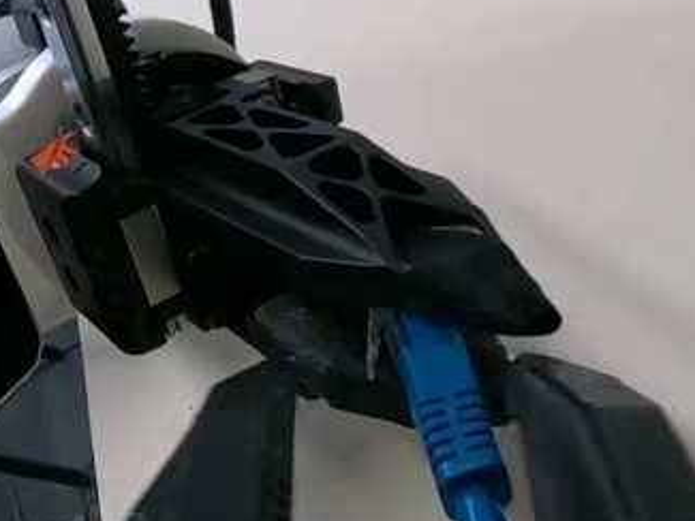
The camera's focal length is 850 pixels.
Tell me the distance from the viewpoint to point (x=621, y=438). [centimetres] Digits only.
7.4
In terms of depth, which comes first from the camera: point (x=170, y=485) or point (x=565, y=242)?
point (x=170, y=485)
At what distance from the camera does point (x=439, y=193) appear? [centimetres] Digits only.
13.4
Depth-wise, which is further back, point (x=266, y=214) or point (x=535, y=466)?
point (x=266, y=214)
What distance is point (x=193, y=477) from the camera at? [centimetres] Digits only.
7.2
